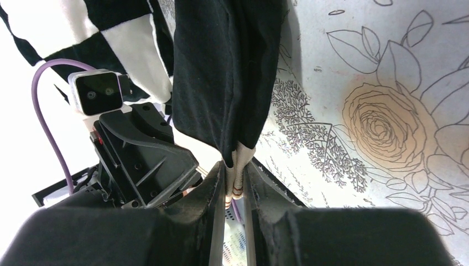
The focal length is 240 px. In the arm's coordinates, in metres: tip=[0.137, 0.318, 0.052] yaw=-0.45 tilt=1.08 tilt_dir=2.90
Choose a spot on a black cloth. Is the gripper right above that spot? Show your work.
Black cloth: at (227, 33)
Going straight down, the gripper lands at: (297, 133)
Offset right in the picture: about -0.050 m
Offset up in the picture: about 0.053 m
Picture right, in the arm's axes = (cos(yaw), sin(yaw)) = (cos(-0.45), sin(-0.45)) = (0.900, -0.435)
Picture up, in the arm's axes = (-sin(yaw), cos(yaw)) = (0.435, 0.900)
Move = offset right * picture right + offset up * picture up = -0.050 * (0.900, -0.435) + 0.053 * (0.435, 0.900) = (-0.022, 0.069) m
Target = tip + move = (0.137, 0.318) + (-0.022, 0.069) = (0.115, 0.387) m
Length of the move = sqrt((-0.022)^2 + 0.069^2) = 0.072 m
Lined up (within 0.02 m)? 0.072 >= 0.02, so no
